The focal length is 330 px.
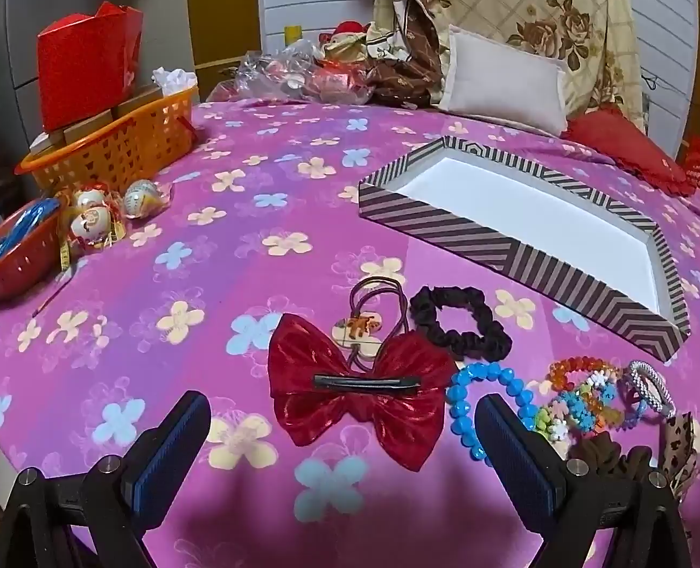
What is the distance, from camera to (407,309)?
23.1 centimetres

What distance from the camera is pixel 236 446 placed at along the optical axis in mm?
155

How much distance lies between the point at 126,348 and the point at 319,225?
0.20 meters

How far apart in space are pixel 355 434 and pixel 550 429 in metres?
0.11

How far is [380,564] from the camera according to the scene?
11.0 cm

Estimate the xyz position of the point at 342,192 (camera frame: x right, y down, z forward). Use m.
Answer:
(-0.008, -0.102, 0.363)

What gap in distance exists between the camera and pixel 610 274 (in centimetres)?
26.6

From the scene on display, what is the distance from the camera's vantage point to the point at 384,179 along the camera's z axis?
1.089 feet

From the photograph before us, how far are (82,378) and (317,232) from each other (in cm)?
23.8

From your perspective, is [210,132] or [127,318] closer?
[127,318]

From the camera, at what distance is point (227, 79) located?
0.92 metres

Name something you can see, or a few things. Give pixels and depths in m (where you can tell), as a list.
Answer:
- red bow clip (363, 388): 0.162 m
- striped shallow box (595, 275)
- black scrunchie (459, 322)
- orange basket (114, 139): 0.332 m
- small red basket (18, 258)
- leopard-print bow (683, 452)

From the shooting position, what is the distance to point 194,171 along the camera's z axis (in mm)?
441

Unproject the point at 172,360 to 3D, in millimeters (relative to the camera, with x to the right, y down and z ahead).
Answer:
(-119, 50, 196)

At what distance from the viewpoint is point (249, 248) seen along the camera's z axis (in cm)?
28.7

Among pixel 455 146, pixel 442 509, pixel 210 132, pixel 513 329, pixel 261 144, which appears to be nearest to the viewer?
pixel 442 509

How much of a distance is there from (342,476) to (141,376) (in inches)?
5.80

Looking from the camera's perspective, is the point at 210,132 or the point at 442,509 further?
the point at 210,132
